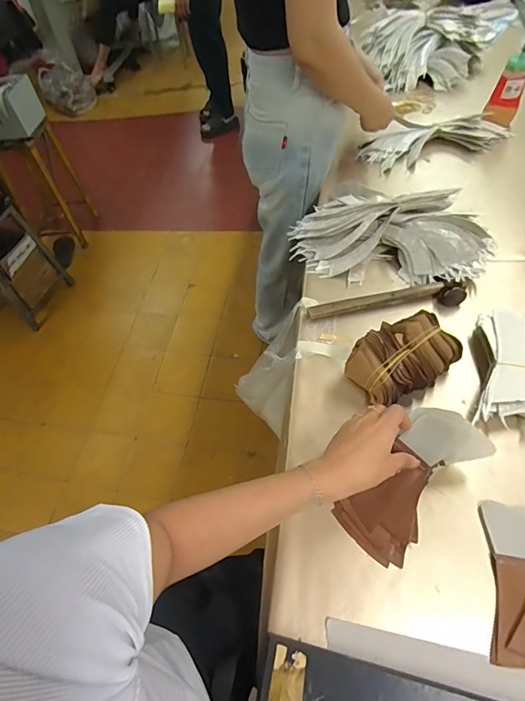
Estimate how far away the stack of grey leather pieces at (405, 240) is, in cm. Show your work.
Edge pixels: (290, 247), (492, 237)
Real span: about 37.1 cm
Span in pixels = sqrt((492 - 290)^2 + (247 - 237)^2) = 202 px
Focal length: about 380 px
Depth = focal length * real span / span in pixels = 380 * 37.1 / 202 = 69.8 cm
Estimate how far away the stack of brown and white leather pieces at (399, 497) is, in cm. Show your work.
Edge pixels: (462, 415), (358, 545)
Real span: about 20.0 cm
Span in pixels = sqrt((462 - 358)^2 + (545 - 415)^2) = 166 px
Depth = focal length * real span / span in pixels = 380 * 20.0 / 166 = 45.8 cm
